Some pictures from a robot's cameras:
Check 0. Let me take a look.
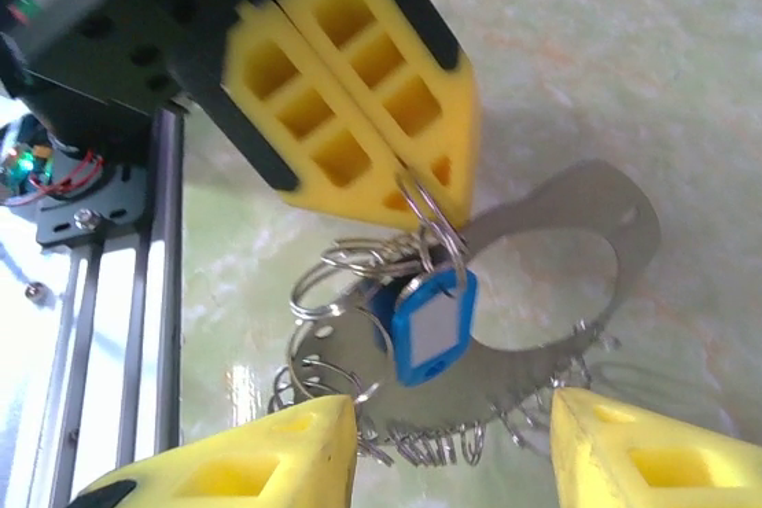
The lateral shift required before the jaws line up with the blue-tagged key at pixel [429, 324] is 0.5 centimeters to the left.
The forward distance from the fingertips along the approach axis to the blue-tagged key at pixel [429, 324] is 4.1 centimeters.
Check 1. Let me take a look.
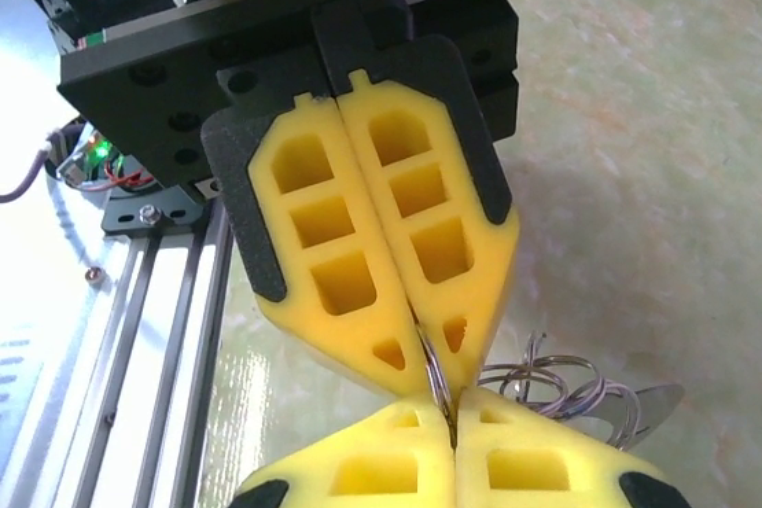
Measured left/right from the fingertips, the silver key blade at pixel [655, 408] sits 11.2 centimeters to the right.
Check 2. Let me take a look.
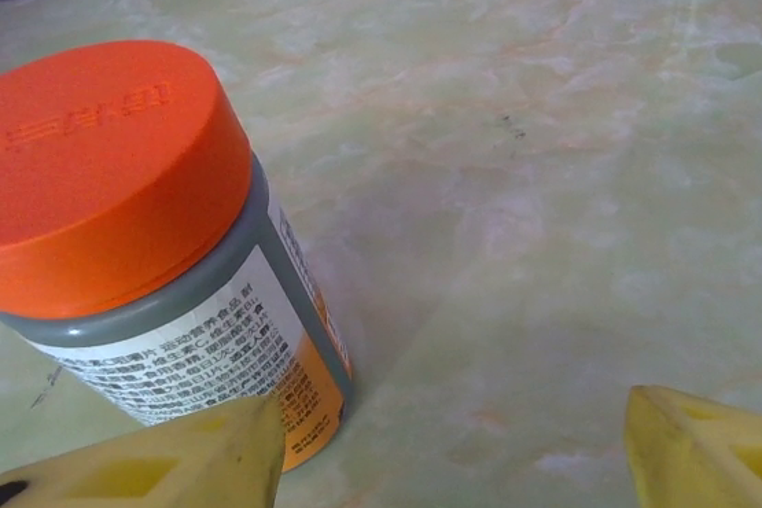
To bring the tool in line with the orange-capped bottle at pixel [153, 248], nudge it left.
